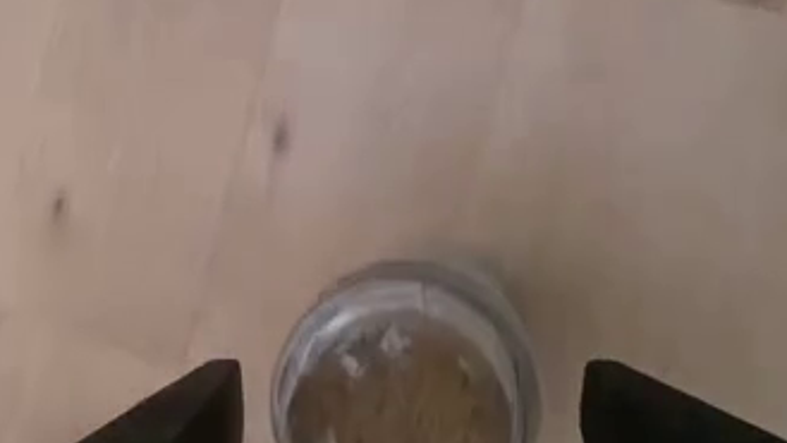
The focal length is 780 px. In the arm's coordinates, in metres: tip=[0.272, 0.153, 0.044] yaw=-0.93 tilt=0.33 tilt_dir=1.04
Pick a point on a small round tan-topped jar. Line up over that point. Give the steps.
Small round tan-topped jar: pixel (405, 398)
Where the gripper would land: (416, 400)
Gap right in the picture ≈ -0.001 m
Gap up in the picture ≈ 0.000 m
Picture right, in the arm's axes = (cos(yaw), sin(yaw)) = (cos(-0.93), sin(-0.93)) = (0.598, -0.802)
Picture up, in the arm's axes = (-sin(yaw), cos(yaw)) = (0.802, 0.598)
Move = gap right · picture right + gap up · picture up = -0.001 · (0.598, -0.802) + 0.000 · (0.802, 0.598) = (-0.001, 0.001) m
Goal = tip + move = (0.272, 0.153) + (-0.001, 0.001) = (0.271, 0.154) m
Length of the move = √((-0.001)² + 0.001²) = 0.001 m
Lined up before moving (within 0.02 m)? 0.001 < 0.02, so yes
